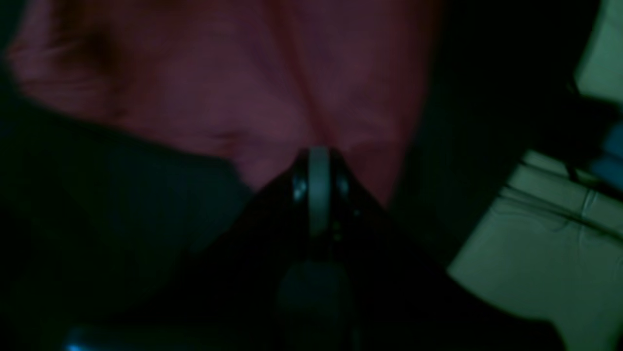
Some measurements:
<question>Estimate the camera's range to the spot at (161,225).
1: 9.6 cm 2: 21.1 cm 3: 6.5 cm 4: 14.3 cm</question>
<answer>2</answer>
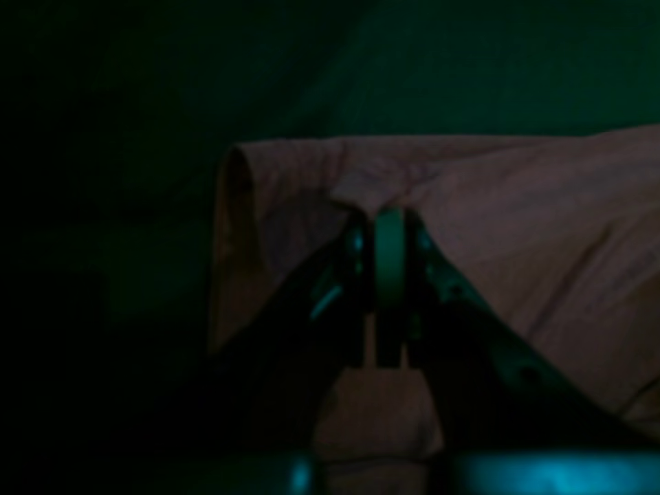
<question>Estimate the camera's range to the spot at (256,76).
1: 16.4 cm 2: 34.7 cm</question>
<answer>1</answer>
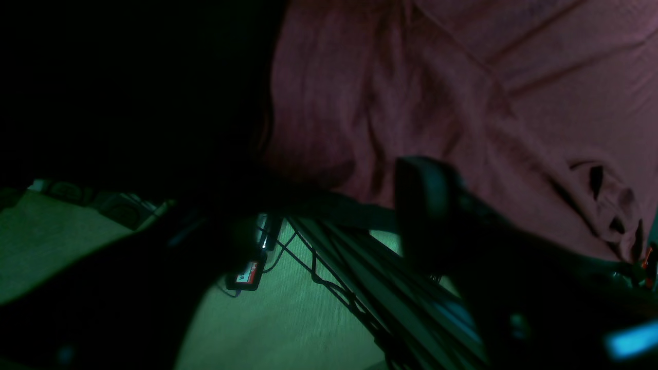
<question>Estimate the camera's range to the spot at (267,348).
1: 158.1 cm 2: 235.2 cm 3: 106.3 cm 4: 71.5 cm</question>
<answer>3</answer>
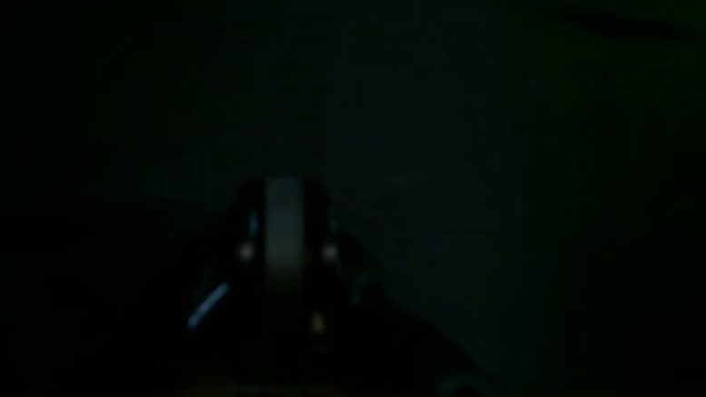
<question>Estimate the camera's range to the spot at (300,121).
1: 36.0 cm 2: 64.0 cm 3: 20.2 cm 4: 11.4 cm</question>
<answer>3</answer>
